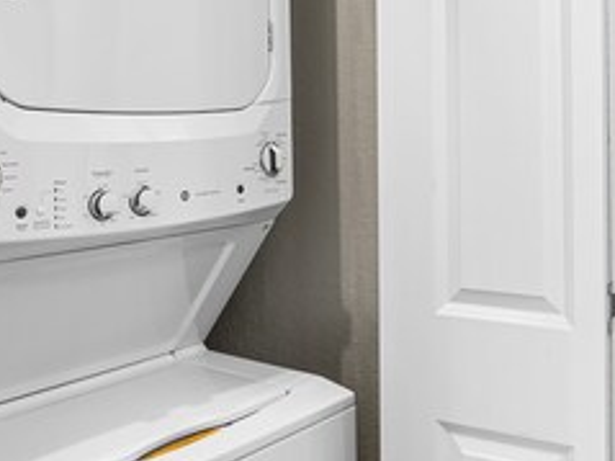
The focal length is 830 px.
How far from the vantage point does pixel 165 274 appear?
153 cm

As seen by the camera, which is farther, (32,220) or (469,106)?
(469,106)

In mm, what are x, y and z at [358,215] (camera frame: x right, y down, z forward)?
(111, -37, 1743)

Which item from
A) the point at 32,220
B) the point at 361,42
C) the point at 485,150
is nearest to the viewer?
the point at 32,220

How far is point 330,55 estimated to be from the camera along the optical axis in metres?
1.74

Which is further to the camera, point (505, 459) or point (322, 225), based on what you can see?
point (322, 225)

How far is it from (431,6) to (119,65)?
55cm

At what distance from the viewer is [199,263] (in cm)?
157

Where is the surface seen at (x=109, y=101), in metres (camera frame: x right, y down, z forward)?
(-0.30, -0.20, 1.25)

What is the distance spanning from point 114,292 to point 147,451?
28 centimetres

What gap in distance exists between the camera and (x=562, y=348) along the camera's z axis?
136 cm

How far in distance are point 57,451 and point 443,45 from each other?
90 cm

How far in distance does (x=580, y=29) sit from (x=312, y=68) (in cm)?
65

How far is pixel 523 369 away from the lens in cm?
141

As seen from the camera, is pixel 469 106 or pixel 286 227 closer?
pixel 469 106

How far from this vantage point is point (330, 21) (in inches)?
68.2

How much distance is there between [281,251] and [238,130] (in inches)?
19.0

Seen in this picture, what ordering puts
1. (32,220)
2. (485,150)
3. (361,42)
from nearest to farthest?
(32,220) < (485,150) < (361,42)

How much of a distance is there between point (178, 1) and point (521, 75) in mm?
584

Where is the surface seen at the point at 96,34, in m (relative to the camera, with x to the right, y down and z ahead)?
(-0.31, -0.29, 1.22)

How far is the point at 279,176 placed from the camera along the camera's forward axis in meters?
1.55

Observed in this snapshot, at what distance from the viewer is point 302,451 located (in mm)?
1482

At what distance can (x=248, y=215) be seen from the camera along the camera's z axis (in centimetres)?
150
